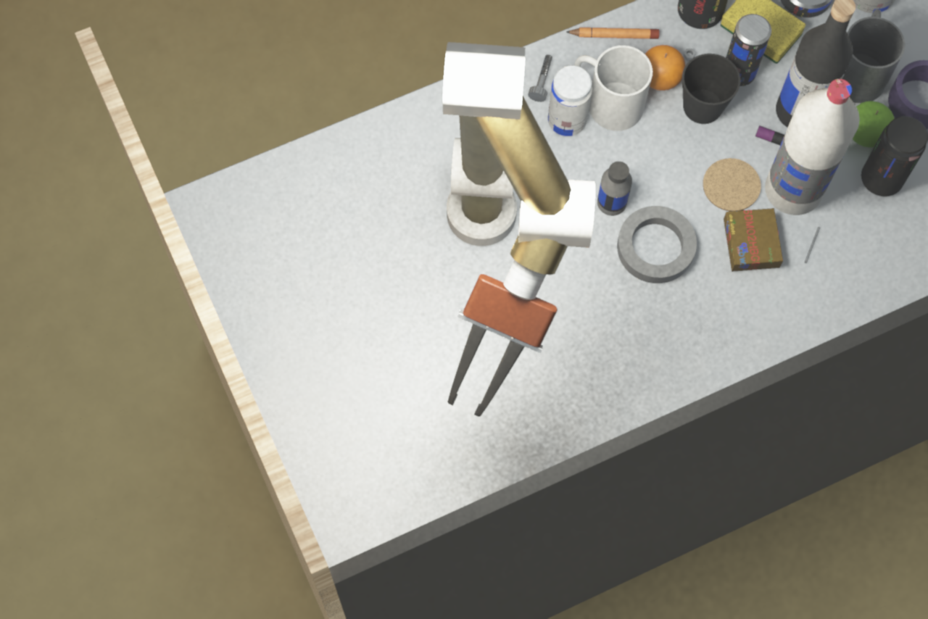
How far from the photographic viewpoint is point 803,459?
254.8 centimetres

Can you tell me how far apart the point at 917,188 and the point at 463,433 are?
78.8 cm

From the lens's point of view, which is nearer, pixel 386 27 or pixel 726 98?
pixel 726 98

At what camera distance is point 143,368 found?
301.4cm

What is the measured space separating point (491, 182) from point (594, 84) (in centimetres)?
28.5

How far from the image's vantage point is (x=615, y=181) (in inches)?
92.14

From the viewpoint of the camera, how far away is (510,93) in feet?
5.798

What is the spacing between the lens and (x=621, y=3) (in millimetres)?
3302

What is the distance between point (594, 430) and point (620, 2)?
1280mm

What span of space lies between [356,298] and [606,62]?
0.519 metres

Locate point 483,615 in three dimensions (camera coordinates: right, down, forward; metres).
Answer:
(0.031, 0.474, 2.514)

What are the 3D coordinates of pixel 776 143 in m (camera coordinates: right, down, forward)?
(0.475, -0.252, 2.469)

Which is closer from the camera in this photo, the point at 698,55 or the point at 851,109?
the point at 851,109

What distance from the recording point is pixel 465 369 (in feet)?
6.657

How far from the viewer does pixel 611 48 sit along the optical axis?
2.408 m

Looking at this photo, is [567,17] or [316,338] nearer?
[316,338]

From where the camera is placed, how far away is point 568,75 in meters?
2.378

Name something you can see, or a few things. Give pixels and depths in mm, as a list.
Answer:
- can (749, 46): 2395 mm
- sponge (777, 20): 2520 mm
